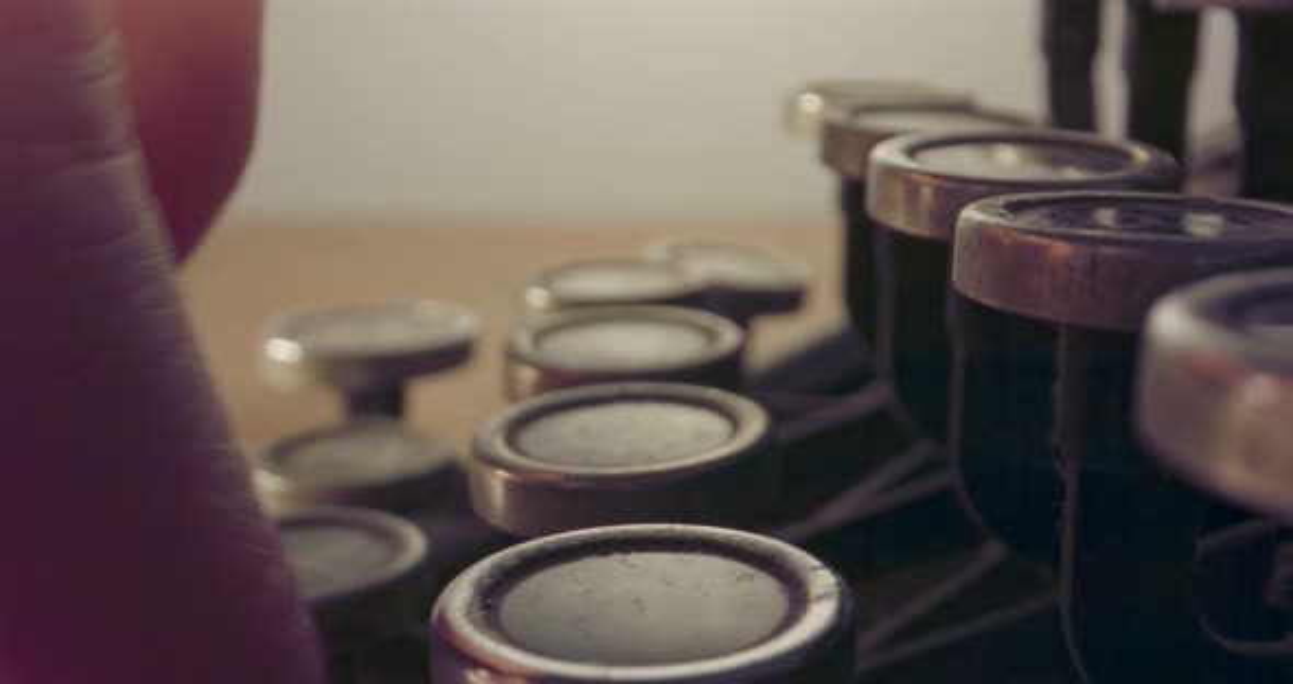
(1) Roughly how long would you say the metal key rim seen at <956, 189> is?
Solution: 1.4 centimeters
